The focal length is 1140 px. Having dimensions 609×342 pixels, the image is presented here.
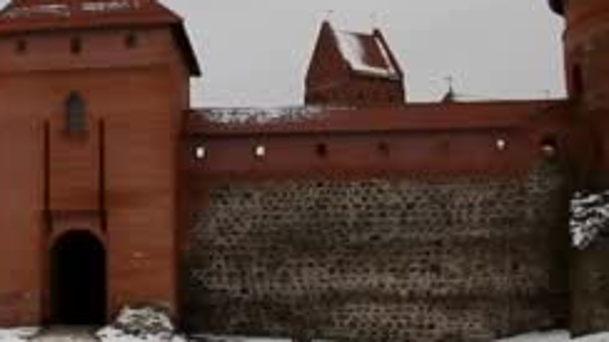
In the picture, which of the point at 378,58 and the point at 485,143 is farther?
the point at 378,58

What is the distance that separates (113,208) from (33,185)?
189 centimetres

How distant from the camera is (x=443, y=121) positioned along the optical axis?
25859 mm

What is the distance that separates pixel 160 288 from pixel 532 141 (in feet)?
28.5

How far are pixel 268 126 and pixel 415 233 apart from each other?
3.98 m

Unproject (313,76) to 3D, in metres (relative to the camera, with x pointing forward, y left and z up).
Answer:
(43.15, -0.30, 3.56)

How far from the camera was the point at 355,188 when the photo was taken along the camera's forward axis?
1012 inches

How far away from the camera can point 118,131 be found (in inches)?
985

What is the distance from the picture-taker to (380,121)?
84.8 feet

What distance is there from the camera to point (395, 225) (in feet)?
83.6

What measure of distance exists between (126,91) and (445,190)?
7336 millimetres

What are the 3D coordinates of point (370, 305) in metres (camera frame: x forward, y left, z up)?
(25.28, -1.38, -2.90)

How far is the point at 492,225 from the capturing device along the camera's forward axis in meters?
25.4

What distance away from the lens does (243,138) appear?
25.9m

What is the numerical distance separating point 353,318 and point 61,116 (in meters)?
7.80

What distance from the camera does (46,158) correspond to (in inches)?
982

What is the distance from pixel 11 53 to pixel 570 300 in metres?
13.3

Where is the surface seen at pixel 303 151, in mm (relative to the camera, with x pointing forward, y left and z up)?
(25800, 47, 449)

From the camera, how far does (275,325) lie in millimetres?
25159

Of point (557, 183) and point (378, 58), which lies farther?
point (378, 58)
